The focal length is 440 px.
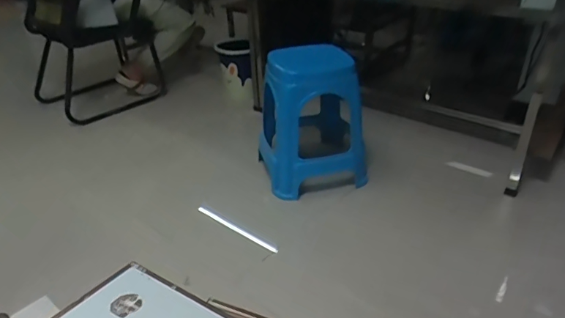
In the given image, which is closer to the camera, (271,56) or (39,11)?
(271,56)

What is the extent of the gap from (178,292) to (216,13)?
102.19 inches

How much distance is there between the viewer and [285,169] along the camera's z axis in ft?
4.79

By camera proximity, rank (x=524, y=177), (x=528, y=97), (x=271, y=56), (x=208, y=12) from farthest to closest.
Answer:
(x=208, y=12) → (x=528, y=97) → (x=524, y=177) → (x=271, y=56)

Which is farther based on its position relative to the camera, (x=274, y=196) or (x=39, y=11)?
(x=39, y=11)

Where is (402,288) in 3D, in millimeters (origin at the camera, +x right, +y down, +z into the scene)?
(561, 606, 2058)

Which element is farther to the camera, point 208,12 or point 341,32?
point 208,12

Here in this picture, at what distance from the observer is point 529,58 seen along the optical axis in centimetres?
156.7

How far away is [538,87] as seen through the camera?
1777mm

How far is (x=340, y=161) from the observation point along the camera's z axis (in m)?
1.46

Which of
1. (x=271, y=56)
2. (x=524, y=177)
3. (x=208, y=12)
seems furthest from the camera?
(x=208, y=12)

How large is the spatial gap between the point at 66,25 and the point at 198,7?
1.03 metres

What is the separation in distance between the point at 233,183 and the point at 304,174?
1.866ft

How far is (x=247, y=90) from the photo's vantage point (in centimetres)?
209.3

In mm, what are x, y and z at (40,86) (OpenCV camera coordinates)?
(-1139, -339, 2067)

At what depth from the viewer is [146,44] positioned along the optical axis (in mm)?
2124

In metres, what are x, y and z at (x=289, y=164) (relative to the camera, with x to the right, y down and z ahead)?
(0.023, 0.018, 1.448)

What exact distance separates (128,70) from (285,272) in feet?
4.27

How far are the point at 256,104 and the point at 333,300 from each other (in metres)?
1.05

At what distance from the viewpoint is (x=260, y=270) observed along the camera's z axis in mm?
2215

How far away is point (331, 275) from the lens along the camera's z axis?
2145 millimetres

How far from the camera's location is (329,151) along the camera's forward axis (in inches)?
70.50

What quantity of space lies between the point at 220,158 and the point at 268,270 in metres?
0.70
